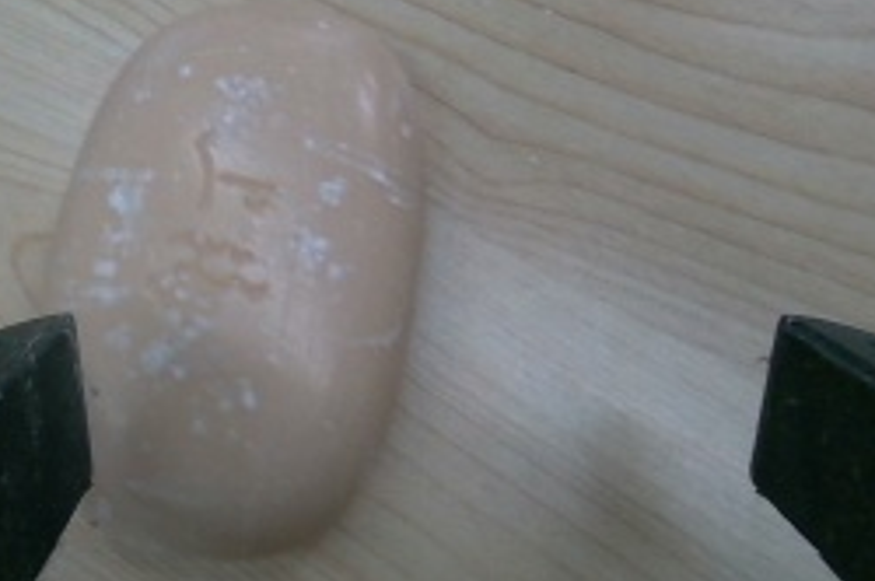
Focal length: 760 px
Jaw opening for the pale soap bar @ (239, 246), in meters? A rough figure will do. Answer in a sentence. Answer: A grasp on the pale soap bar @ (239, 246) requires a jaw opening of about 0.05 m.
